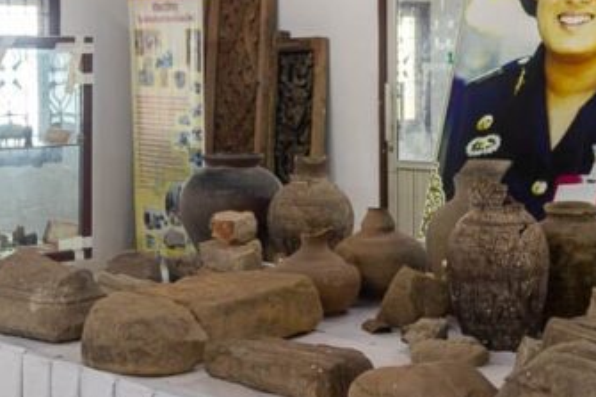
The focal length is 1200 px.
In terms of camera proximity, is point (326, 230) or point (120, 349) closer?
point (120, 349)

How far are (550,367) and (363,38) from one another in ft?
19.4

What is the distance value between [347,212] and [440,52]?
389 cm

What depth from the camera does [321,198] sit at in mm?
3831

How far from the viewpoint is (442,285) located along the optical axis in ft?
10.8

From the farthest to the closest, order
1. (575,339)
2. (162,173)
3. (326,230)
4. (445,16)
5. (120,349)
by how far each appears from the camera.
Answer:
(162,173) > (445,16) > (326,230) > (120,349) > (575,339)

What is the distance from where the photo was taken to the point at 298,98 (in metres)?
8.18

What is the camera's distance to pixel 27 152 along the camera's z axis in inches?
233

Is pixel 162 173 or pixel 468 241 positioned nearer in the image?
pixel 468 241

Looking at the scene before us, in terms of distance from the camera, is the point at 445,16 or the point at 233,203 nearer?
the point at 233,203

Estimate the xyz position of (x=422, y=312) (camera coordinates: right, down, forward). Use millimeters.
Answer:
(342, 313, 3285)

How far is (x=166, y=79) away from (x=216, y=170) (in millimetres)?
4620

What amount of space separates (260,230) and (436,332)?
1252mm

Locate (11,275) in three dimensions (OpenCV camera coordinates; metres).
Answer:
(-0.81, 0.22, 3.49)

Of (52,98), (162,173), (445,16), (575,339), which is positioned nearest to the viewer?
(575,339)

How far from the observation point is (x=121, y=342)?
2916 mm

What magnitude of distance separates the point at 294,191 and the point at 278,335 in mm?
786

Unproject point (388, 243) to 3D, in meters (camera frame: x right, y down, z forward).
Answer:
(0.28, 0.14, 3.68)

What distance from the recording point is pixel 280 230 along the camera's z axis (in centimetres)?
386

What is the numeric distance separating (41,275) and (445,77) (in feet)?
15.0

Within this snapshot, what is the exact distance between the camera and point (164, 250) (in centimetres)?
857

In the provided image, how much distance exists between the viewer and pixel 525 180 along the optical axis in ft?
17.9

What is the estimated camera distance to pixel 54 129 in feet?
19.7
